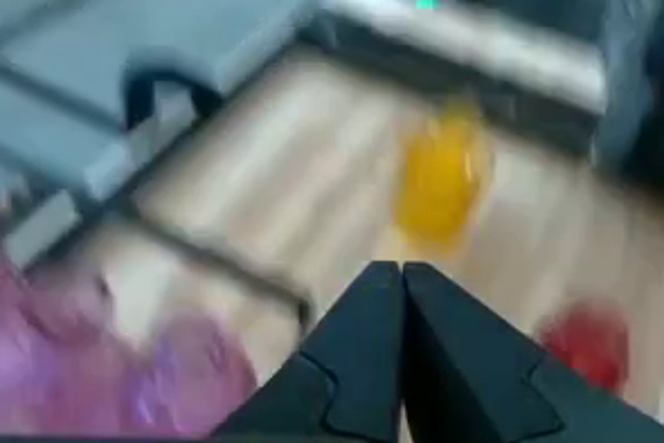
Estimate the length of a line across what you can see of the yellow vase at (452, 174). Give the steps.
Actual span ≈ 6.3 cm
Endpoints: (403, 165), (487, 181)
Span in the image = √((487 - 403)² + (181 - 165)²) = 86 px
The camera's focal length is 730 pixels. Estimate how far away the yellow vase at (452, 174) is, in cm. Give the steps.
Distance = focal length · actual span / span in the image = 730 · 6.3 / 86 = 53.5 cm
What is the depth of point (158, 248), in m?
0.546
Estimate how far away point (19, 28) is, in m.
2.200
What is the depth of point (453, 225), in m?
0.565
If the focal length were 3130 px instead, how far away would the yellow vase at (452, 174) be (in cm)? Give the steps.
Distance = focal length · actual span / span in the image = 3130 · 6.3 / 86 = 229.3 cm
